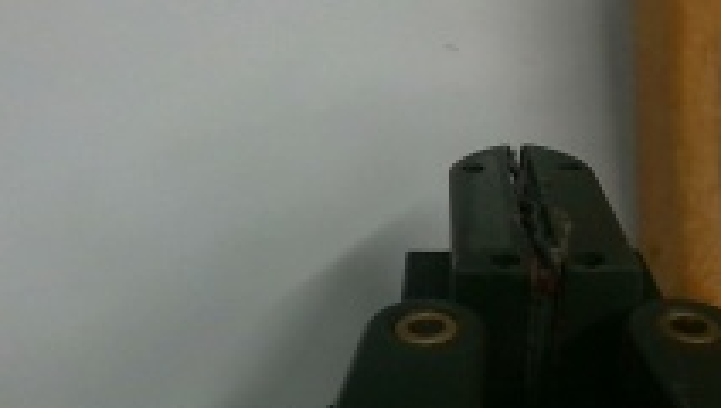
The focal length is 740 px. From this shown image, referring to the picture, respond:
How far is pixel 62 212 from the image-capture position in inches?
5.02

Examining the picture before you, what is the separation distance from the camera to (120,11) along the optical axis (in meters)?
0.15

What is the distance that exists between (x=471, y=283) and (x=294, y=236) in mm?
52

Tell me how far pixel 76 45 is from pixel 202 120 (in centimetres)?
3.1

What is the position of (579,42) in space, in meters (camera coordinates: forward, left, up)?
(0.144, -0.044, 0.033)

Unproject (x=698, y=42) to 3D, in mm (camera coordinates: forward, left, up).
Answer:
(122, -59, 28)

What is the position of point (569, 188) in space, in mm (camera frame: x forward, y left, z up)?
(91, -26, 2)

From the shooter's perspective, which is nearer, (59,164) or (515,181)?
(515,181)

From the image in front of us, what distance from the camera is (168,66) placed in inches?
5.60

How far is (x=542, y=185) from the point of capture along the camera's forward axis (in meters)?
0.09

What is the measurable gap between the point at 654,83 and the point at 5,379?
0.12 m

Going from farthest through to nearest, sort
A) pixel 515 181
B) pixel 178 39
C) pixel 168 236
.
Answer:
pixel 178 39, pixel 168 236, pixel 515 181

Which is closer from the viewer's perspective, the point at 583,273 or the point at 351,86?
the point at 583,273

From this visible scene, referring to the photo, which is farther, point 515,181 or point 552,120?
point 552,120

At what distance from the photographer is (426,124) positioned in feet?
0.44

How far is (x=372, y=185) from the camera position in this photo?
0.423ft

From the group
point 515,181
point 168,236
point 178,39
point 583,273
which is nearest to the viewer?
point 583,273

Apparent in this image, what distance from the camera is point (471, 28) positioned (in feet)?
0.48

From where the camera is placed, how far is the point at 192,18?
0.15m

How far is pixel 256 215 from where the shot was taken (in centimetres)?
12.7

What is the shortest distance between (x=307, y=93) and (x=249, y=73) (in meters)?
0.01
